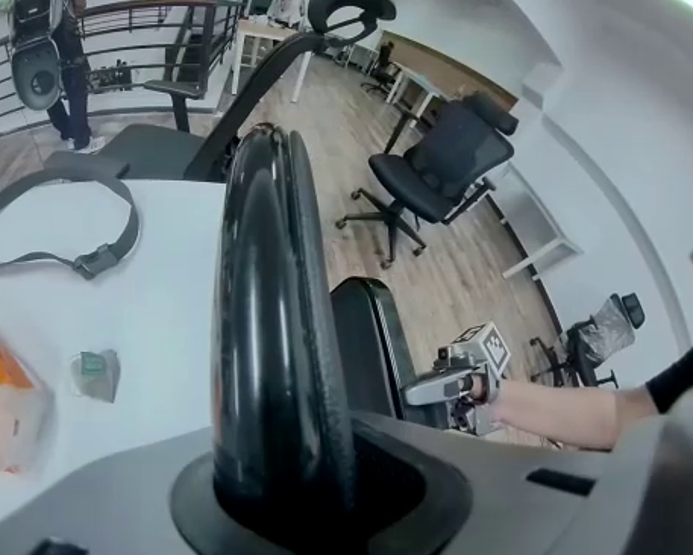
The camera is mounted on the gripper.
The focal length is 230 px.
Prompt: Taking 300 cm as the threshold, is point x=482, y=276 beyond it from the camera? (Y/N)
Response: N

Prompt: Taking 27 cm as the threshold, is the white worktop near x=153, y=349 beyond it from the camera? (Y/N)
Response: N

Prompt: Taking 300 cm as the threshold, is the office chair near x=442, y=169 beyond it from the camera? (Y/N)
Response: N

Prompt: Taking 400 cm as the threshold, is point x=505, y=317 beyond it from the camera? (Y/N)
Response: N

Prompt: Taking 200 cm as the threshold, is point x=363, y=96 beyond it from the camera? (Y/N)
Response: Y

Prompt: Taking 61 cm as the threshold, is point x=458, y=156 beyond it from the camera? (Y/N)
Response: Y

